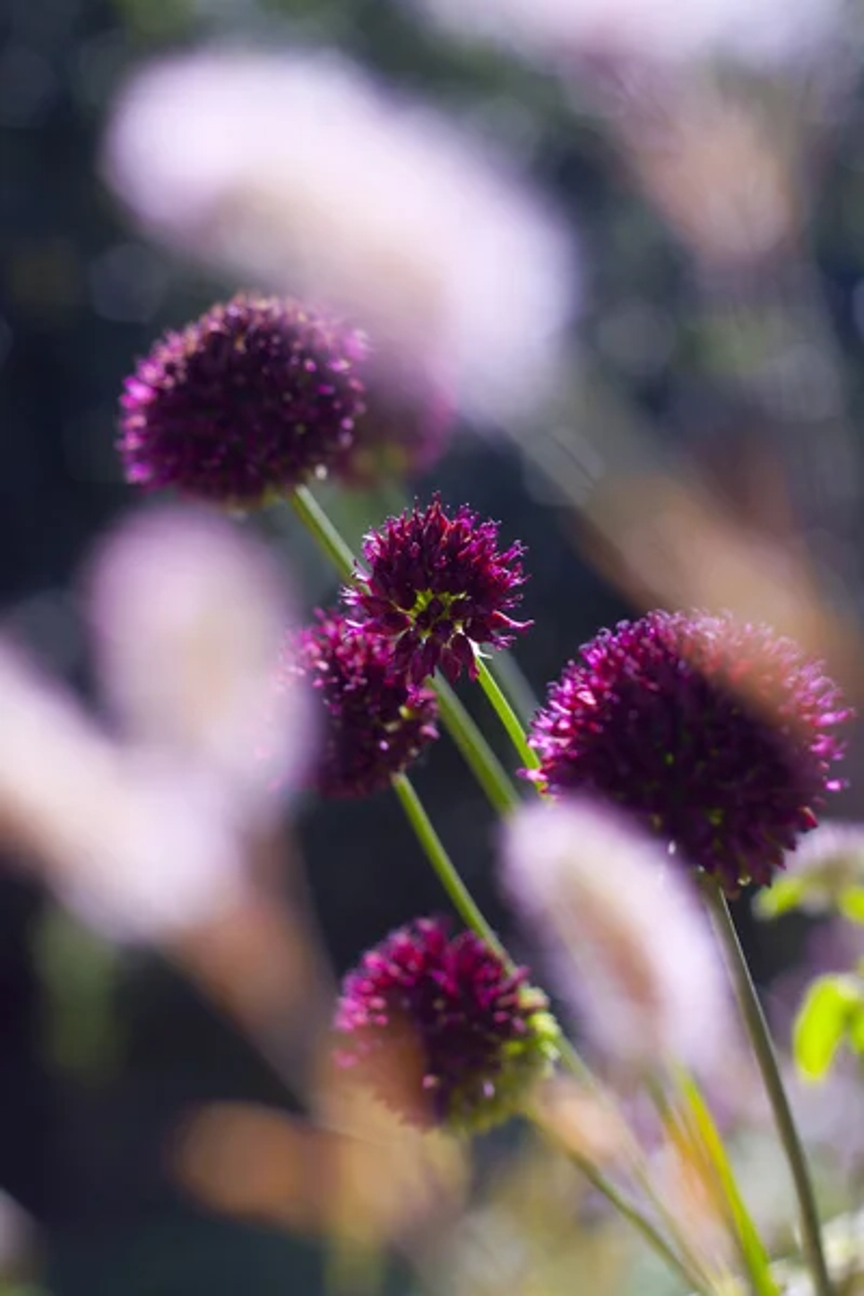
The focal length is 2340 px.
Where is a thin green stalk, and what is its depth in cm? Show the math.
Position in the image: (446, 694)
Edge pixels: (294, 491), (515, 806)
Size in the image = √((515 − 294)² + (806 − 491)²) = 385 px
Real size ≈ 4.0 cm
Distance = focal length × real size ÷ size in the image = 2340 × 4.0 ÷ 385 = 24.3 cm
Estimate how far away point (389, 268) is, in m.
0.285
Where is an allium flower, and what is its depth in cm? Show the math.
Position in the image: (698, 737)
Edge pixels: (554, 685), (839, 787)
Size in the image = √((839 − 554)² + (787 − 685)²) = 303 px
Real size ≈ 2.7 cm
Distance = focal length × real size ÷ size in the image = 2340 × 2.7 ÷ 303 = 20.9 cm
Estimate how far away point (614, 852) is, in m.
0.207
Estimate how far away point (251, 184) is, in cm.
30.5
